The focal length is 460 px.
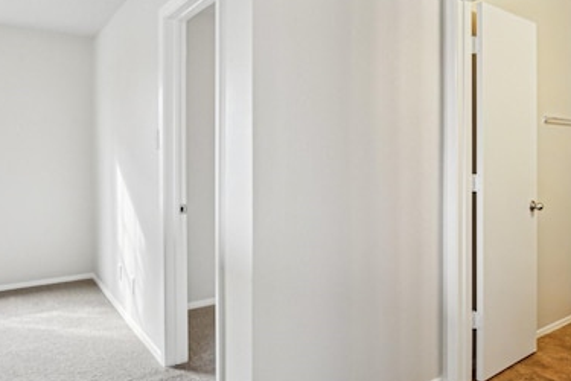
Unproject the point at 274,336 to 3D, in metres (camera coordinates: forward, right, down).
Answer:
(1.93, -0.03, 0.59)

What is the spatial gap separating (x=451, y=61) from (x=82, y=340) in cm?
303

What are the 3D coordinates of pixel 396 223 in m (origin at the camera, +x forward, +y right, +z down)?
(2.23, 0.56, 0.16)

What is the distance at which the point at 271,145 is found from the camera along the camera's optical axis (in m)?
1.87

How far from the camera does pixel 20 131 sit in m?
4.71

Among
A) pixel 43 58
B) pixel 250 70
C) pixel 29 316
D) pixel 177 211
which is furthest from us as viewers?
pixel 43 58

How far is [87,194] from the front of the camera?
501 cm

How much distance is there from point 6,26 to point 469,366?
15.9ft

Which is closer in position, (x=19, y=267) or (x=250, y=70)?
(x=250, y=70)

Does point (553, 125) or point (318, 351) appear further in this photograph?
point (553, 125)

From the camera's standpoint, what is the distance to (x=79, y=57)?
4853mm

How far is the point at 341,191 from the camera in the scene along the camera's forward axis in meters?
2.05

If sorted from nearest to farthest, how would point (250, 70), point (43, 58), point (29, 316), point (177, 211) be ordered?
point (250, 70)
point (177, 211)
point (29, 316)
point (43, 58)

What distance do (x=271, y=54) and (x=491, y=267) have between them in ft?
5.57

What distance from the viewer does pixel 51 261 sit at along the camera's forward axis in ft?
16.1

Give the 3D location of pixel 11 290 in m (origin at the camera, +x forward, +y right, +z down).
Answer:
(4.72, -2.51, 0.90)

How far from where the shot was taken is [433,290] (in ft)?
7.88

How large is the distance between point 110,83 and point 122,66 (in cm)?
45

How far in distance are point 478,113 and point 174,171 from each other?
1.79 m

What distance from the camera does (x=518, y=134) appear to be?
8.43 feet

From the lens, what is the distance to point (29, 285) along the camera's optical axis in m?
4.82

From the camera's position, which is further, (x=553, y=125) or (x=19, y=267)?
(x=19, y=267)

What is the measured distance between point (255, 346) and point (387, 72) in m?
1.36
